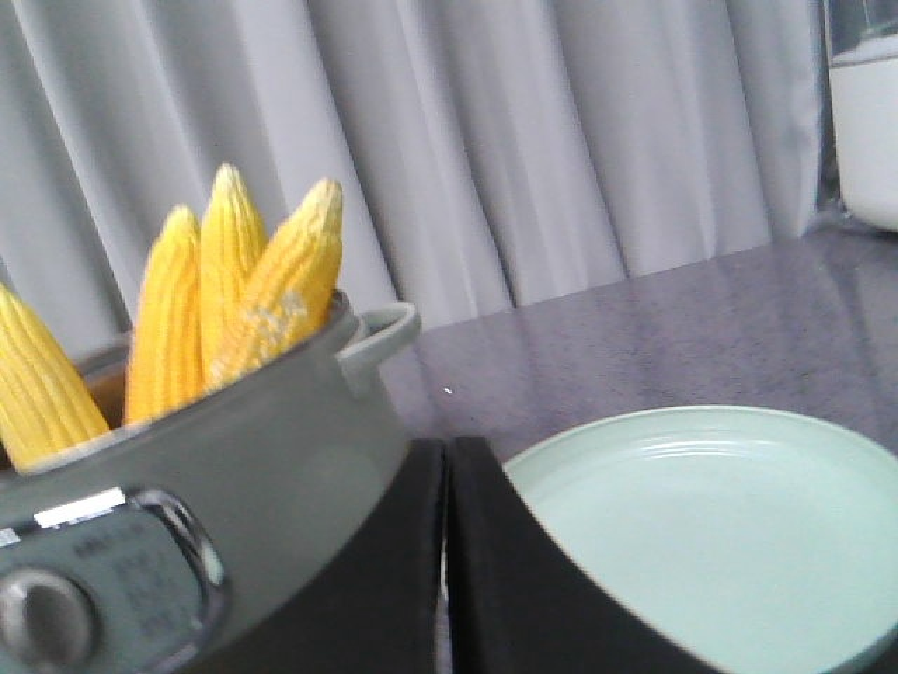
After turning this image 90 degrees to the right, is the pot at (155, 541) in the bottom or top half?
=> Top.
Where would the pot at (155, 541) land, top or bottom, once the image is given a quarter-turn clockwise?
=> Top.
